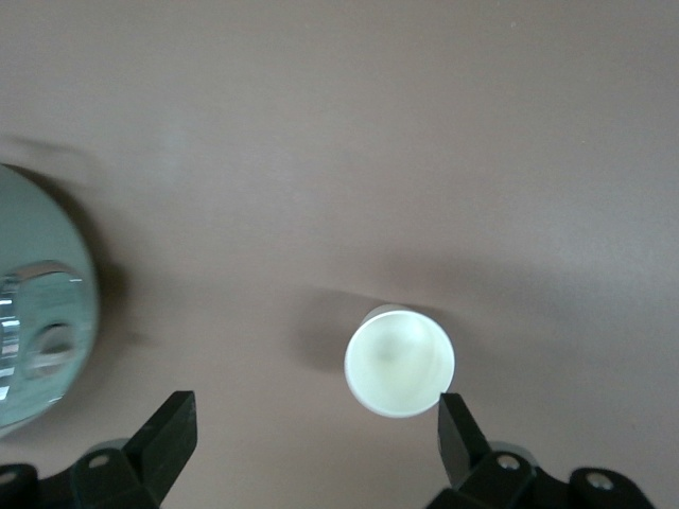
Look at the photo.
The surface at (395, 297) is at a depth of 0.37 m.
Between the surface at (402, 238) and the surface at (406, 212), the distance is 0.02 m.
The surface at (546, 56) appears at a camera distance of 0.35 m.
Looking through the camera, the surface at (587, 259) is about 0.36 m away.
From the lens, the surface at (222, 267) is about 0.38 m away.
Relative to the camera, the surface at (402, 238) sits at a depth of 0.37 m.
The surface at (587, 259) and the surface at (546, 56) sit about 0.18 m from each other.
